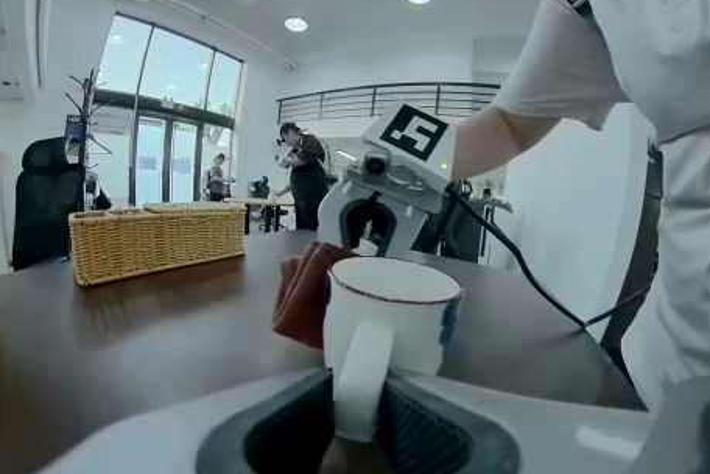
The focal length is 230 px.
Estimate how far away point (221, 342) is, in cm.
19.3
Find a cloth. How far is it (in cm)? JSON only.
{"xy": [309, 295], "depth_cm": 14.3}
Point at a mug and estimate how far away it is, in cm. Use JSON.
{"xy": [391, 309], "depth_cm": 10.5}
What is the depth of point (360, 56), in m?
4.438
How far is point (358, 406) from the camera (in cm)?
8.8
